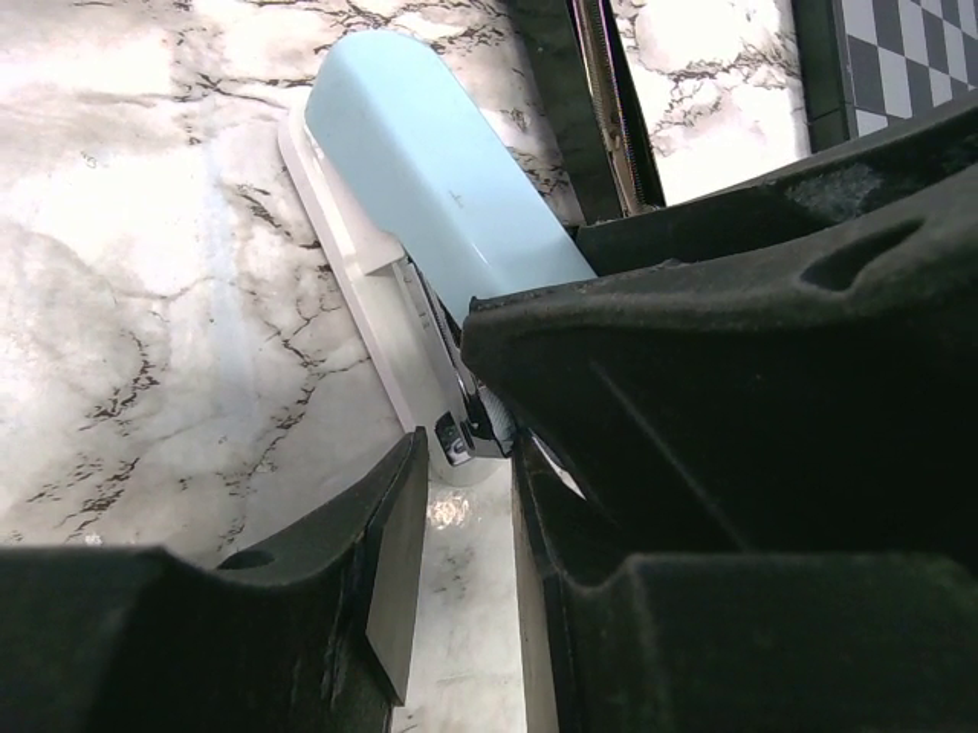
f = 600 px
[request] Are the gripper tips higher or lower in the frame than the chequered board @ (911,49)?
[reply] lower
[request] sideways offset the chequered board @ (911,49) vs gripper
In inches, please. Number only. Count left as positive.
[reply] -9.7
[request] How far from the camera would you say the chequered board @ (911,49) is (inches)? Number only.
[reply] 13.3
